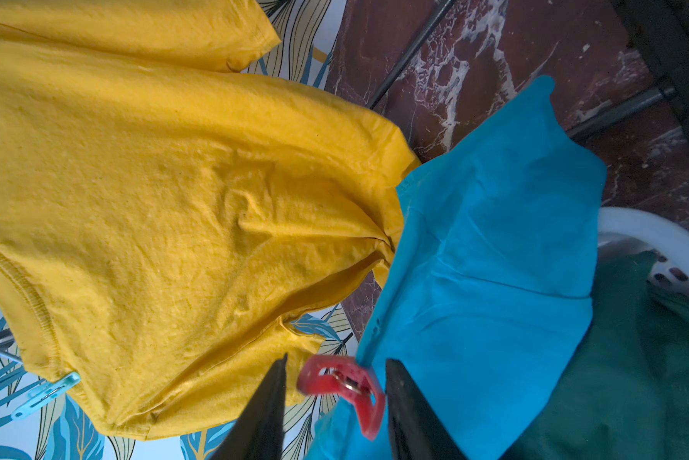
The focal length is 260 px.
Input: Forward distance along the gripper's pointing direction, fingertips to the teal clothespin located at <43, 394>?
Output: Estimated 0.102 meters.
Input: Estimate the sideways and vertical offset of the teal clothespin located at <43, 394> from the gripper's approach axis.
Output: Move the gripper 0.302 meters left and 0.179 meters down.
